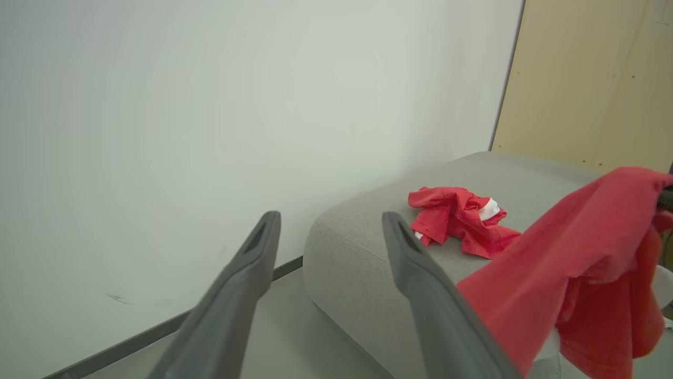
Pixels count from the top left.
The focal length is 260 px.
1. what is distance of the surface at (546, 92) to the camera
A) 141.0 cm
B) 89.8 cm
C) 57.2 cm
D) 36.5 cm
A) 141.0 cm
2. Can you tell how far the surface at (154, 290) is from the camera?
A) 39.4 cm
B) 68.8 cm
B) 68.8 cm
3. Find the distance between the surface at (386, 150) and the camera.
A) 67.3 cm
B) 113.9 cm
B) 113.9 cm
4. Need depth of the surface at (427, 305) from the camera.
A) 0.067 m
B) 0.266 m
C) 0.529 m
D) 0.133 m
A) 0.067 m
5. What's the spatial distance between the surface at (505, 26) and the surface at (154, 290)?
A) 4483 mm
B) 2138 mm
B) 2138 mm
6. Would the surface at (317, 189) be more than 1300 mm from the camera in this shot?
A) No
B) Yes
A) No
